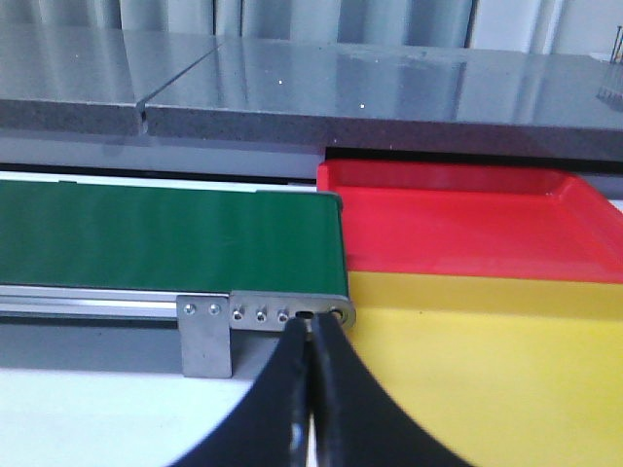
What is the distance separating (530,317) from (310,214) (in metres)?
0.200

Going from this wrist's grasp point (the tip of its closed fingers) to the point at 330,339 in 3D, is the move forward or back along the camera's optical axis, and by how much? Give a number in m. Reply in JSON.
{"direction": "back", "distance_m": 0.018}

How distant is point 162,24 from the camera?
1.151 m

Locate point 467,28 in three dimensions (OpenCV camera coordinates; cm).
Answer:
(37.7, -45.9, 114.4)

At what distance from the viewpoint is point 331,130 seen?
577mm

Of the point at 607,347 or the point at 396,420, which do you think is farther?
the point at 607,347

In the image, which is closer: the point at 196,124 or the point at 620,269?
the point at 620,269

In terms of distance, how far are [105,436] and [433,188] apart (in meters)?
0.459

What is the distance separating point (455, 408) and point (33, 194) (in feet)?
1.236

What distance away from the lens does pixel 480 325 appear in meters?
0.388

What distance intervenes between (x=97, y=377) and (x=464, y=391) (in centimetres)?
25.0

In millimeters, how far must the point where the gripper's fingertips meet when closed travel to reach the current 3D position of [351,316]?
196

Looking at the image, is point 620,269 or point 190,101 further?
point 190,101

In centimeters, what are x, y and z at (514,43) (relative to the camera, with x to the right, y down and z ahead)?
(47.4, -41.2, 111.2)

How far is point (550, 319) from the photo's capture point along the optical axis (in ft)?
1.306

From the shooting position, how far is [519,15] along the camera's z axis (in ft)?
3.554

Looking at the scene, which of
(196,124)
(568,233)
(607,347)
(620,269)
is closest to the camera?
(607,347)

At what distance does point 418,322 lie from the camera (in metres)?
0.389

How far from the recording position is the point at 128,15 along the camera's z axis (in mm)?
1140

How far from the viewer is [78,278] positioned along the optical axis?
0.311m

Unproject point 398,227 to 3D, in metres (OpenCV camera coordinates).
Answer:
(0.099, 0.005, 0.528)

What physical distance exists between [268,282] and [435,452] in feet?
0.843

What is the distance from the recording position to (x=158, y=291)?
0.306 m

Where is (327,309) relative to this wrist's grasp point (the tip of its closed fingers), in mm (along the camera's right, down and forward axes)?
(9, 24, 191)

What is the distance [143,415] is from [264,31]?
103.8 cm

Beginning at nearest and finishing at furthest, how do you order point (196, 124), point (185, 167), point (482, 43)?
1. point (196, 124)
2. point (185, 167)
3. point (482, 43)

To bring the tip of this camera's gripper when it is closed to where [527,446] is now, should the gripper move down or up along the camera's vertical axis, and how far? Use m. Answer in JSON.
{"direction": "down", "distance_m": 0.103}
